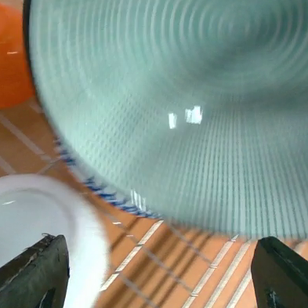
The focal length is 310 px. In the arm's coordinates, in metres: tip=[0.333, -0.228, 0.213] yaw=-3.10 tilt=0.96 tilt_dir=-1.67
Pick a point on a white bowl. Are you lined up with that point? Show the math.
White bowl: pixel (4, 234)
Going straight down, the gripper lands at: (115, 289)
Offset right in the image ~ -0.069 m
Offset up in the image ~ 0.020 m
Image right, in the arm's axes = (cos(yaw), sin(yaw)) = (cos(-3.10), sin(-3.10)) = (-0.999, -0.042)
Image up, in the arm's axes = (-sin(yaw), cos(yaw)) = (0.042, -0.999)
Move = offset right * image right + offset up * image up = -0.069 * (-0.999, -0.042) + 0.020 * (0.042, -0.999) = (0.070, -0.017) m
New position = tip + move = (0.333, -0.228) + (0.070, -0.017) = (0.403, -0.245) m
Length of the move = sqrt(0.070**2 + (-0.017)**2) = 0.072 m
Lined up (within 0.02 m)? 0.072 >= 0.02, so no
